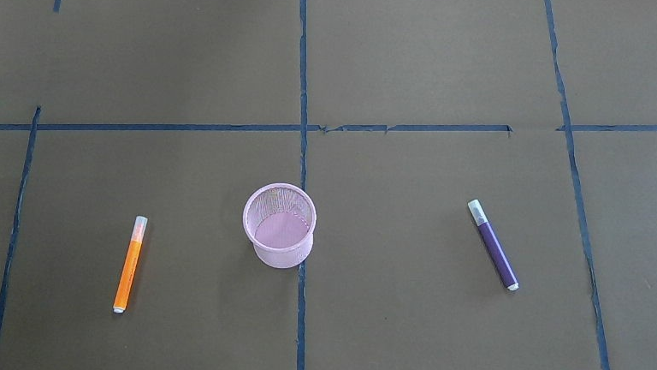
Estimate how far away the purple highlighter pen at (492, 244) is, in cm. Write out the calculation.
True span ~ 13.7 cm
Edge pixels: (471, 200), (513, 289)
Span in the image = sqrt((513 - 471)**2 + (289 - 200)**2) = 98 px
Focal length ~ 600 px
Distance from the camera = focal length * true span / span in the image = 600 * 13.7 / 98 = 83.9 cm
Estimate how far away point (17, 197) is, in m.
0.855
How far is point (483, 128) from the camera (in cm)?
89.8
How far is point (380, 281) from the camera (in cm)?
81.9
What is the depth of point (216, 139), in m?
0.892
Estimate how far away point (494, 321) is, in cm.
79.6
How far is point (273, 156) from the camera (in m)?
0.886
